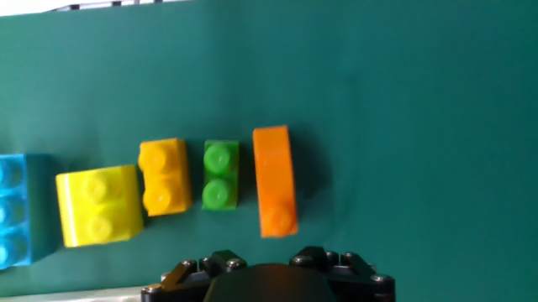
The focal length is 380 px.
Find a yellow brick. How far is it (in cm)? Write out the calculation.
Location: (97, 192)
Endpoints: (95, 169), (104, 242)
Span in pixels = sqrt((104 - 95)**2 + (242 - 169)**2) = 74 px
Physical span ~ 6.0 cm
Depth = focal length * physical span / span in pixels = 380 * 6.0 / 74 = 30.8 cm
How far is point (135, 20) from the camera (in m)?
0.363
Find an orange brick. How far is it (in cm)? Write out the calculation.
Location: (270, 137)
Endpoints: (270, 128), (280, 236)
Span in pixels = sqrt((280 - 270)**2 + (236 - 128)**2) = 108 px
Physical span ~ 9.8 cm
Depth = focal length * physical span / span in pixels = 380 * 9.8 / 108 = 34.5 cm
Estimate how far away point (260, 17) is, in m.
0.367
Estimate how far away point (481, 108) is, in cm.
37.6
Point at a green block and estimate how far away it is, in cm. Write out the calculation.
Location: (221, 153)
Endpoints: (219, 210), (221, 141)
Span in pixels = sqrt((221 - 219)**2 + (210 - 141)**2) = 69 px
Physical span ~ 6.1 cm
Depth = focal length * physical span / span in pixels = 380 * 6.1 / 69 = 33.6 cm
